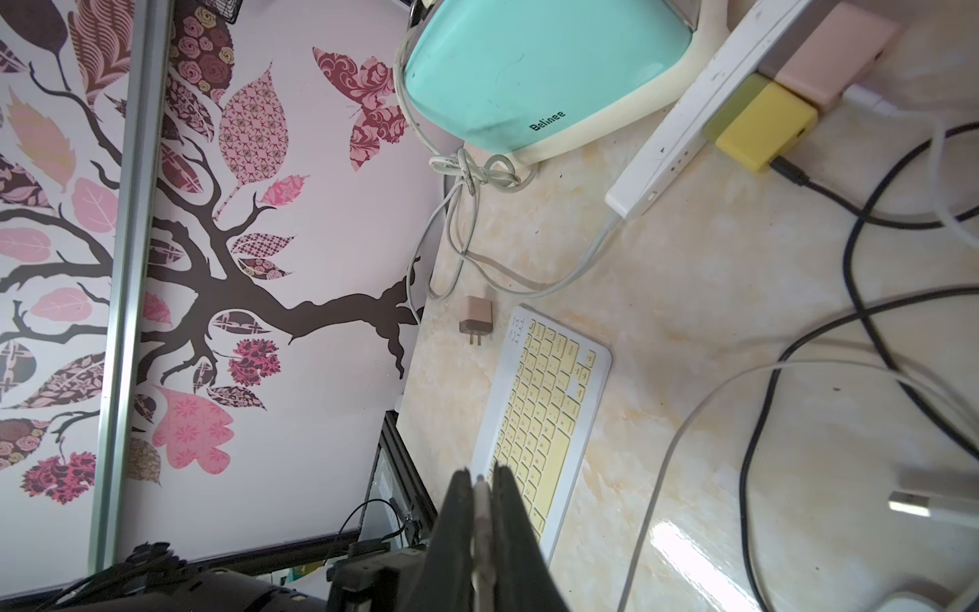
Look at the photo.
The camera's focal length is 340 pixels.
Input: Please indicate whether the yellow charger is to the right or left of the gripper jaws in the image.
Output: right
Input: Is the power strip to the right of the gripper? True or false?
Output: true
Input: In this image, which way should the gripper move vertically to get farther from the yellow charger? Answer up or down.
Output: down
